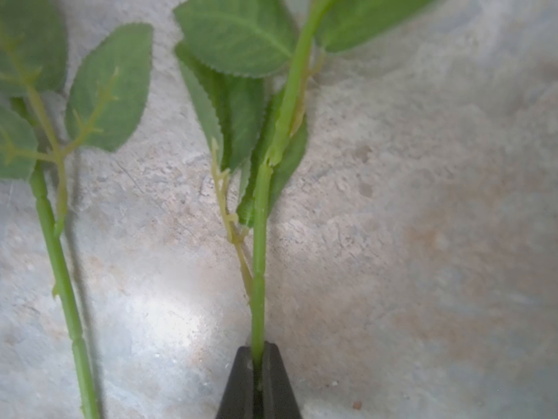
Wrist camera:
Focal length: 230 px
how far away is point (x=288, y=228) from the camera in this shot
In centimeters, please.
9.8 centimeters
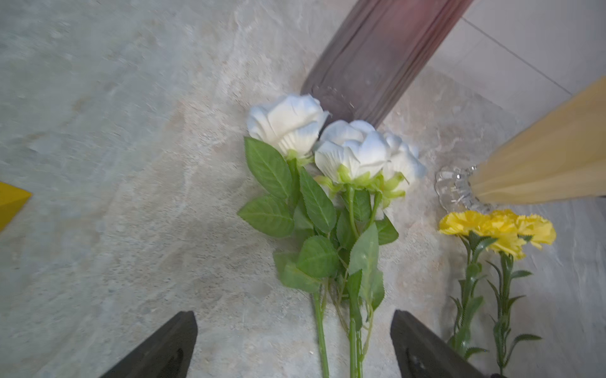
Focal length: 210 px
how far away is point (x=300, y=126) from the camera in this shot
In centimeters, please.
18.5 centimeters
